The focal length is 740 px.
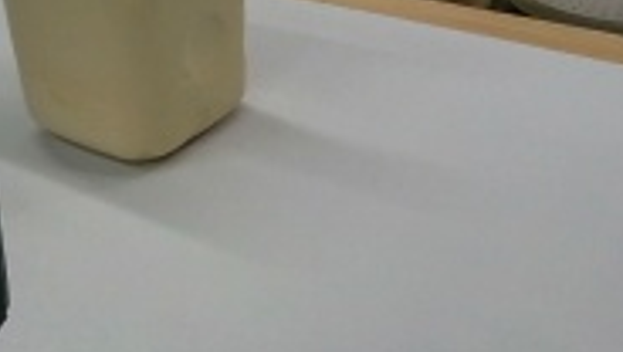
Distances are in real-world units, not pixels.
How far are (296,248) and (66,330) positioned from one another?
8.2 centimetres

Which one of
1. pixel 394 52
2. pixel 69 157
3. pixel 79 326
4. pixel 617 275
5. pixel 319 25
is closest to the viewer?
pixel 79 326

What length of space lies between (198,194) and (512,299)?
12.4 centimetres

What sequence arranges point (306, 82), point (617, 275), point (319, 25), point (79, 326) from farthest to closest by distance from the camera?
1. point (319, 25)
2. point (306, 82)
3. point (617, 275)
4. point (79, 326)

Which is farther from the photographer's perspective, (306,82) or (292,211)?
(306,82)

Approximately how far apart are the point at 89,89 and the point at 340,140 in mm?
110

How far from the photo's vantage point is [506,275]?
252 millimetres

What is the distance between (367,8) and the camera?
1.699 ft

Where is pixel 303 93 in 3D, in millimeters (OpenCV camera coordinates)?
(-5, -42, 365)

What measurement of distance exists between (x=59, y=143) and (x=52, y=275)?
9.0 cm

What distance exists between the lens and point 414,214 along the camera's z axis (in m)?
0.281

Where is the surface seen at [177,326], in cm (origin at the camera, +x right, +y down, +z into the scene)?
(-4.2, 4.7, 23.1)

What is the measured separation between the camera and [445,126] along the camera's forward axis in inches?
13.28

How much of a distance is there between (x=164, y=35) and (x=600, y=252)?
0.177 m

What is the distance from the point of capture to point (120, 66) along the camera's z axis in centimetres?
27.7

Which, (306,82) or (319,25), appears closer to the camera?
(306,82)

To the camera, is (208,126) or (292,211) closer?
(292,211)

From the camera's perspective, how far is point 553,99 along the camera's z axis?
35.8 cm

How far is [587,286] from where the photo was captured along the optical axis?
24.8 centimetres

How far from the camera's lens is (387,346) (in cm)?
22.5

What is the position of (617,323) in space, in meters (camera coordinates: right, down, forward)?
(0.094, 0.045, 0.234)

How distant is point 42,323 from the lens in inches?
9.09
